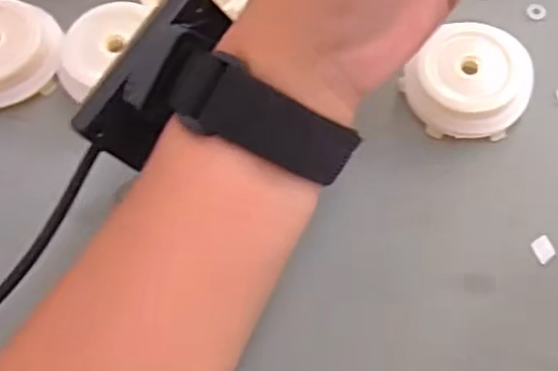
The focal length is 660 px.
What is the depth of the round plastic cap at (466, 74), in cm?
30.7
